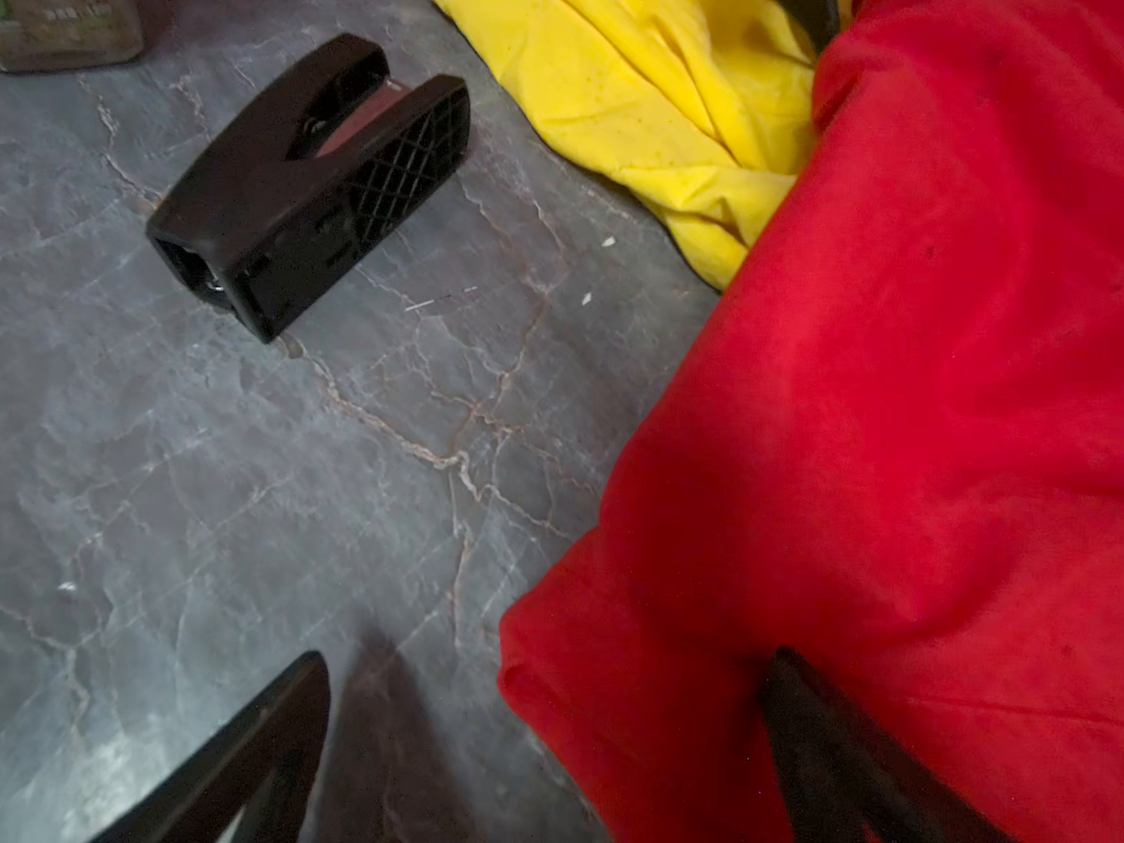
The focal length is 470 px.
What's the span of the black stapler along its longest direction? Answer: About 9 cm.
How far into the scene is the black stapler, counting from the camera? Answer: The camera is 14 cm from the black stapler.
